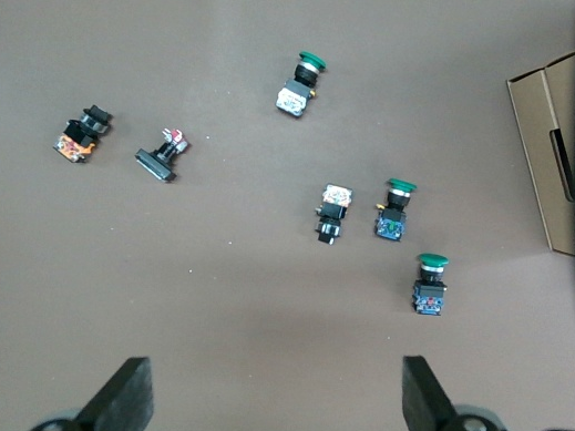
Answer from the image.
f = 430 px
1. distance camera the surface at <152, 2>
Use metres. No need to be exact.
0.57 metres
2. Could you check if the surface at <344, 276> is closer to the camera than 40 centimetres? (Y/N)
N
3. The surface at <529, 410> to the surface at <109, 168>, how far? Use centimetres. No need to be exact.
67 centimetres
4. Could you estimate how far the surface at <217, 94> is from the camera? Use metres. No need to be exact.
0.57 metres
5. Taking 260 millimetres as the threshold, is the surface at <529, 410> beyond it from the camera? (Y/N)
Y
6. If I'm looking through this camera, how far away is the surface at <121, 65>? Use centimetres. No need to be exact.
57 centimetres
